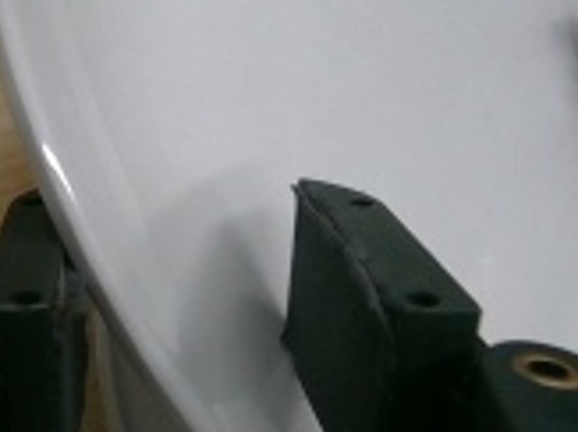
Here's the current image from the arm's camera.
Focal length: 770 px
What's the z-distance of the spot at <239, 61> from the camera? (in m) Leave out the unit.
0.118
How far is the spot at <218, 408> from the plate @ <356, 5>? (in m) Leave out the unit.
0.099
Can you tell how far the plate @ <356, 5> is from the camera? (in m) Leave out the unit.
0.161
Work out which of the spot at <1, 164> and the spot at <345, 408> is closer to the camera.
spot at <345, 408>
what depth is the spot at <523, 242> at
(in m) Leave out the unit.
0.187
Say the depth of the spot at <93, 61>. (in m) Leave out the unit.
0.090
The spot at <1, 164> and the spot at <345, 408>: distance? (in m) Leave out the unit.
0.101
